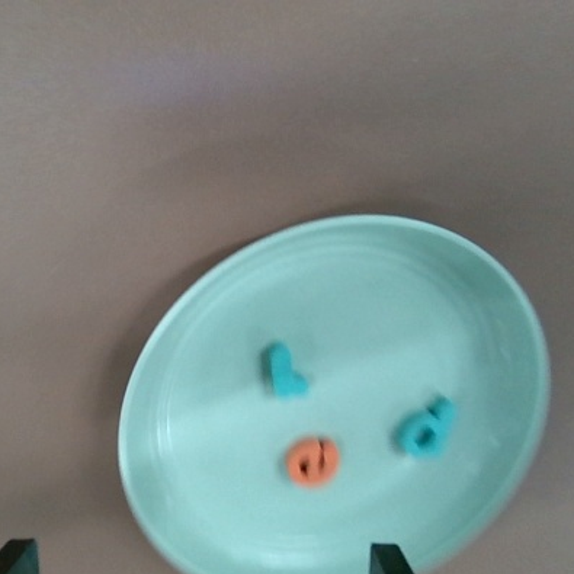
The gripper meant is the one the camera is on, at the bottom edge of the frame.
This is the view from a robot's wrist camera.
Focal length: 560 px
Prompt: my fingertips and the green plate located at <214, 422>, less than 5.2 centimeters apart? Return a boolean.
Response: False

